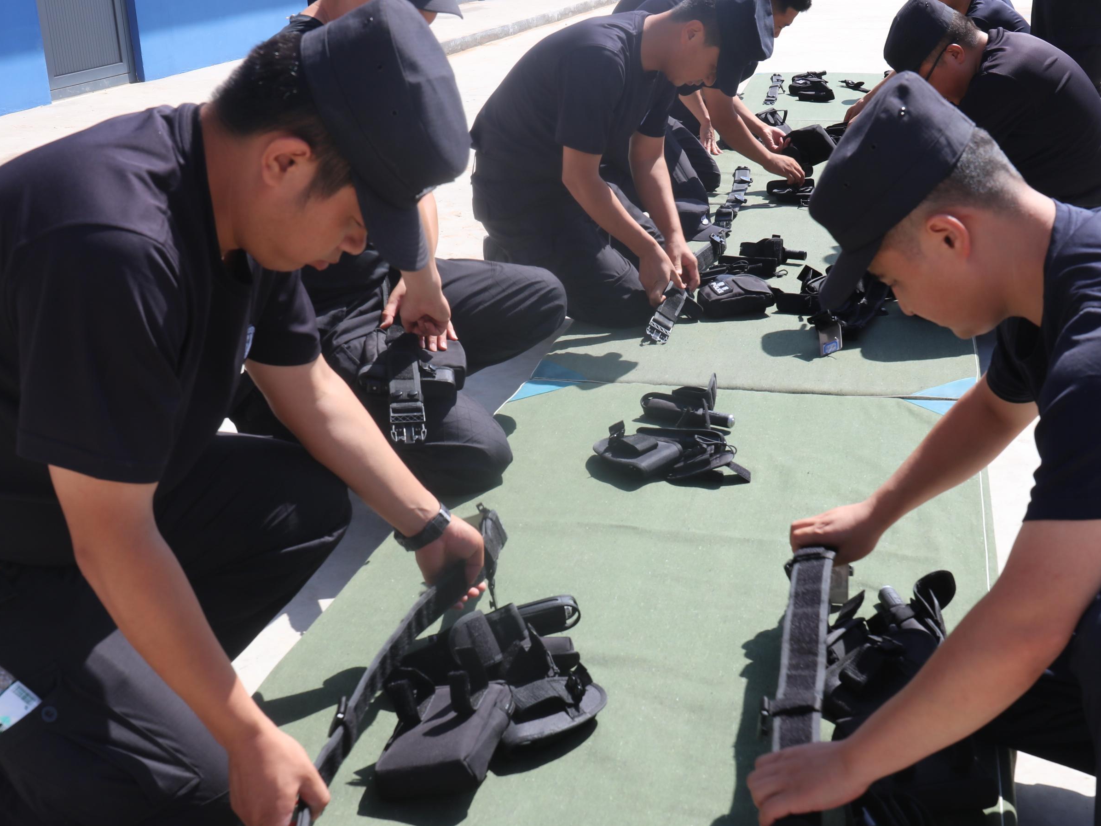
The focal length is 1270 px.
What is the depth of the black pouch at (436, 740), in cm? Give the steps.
Endpoints: (499, 680), (401, 799)
Physical size ≈ 26.1 cm
Apparent size = √((499 − 401)² + (799 − 680)²) = 154 px
Distance from the camera = focal length × physical size ÷ apparent size = 1270 × 26.1 ÷ 154 = 215.2 cm
